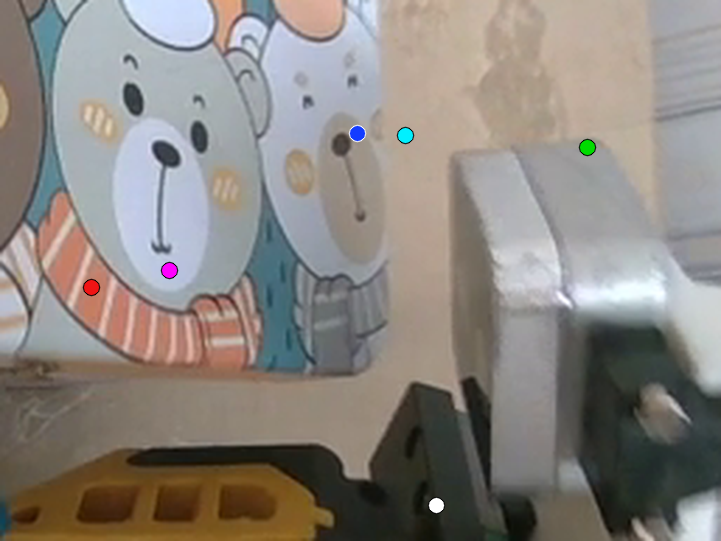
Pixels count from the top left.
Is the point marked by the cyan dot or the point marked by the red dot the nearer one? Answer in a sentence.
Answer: Measured from the camera, the closer of the point marked by the cyan dot and the point marked by the red dot is the point marked by the red dot.
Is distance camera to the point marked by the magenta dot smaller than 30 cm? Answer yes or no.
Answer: yes
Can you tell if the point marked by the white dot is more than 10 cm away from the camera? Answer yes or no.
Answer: yes
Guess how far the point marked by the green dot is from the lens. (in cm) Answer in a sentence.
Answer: From the lens, the point marked by the green dot is about 17.0 cm away.
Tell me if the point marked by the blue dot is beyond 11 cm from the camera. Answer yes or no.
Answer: yes
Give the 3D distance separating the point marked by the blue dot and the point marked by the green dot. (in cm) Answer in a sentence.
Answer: The actual distance between the point marked by the blue dot and the point marked by the green dot is close to 4.5 cm.
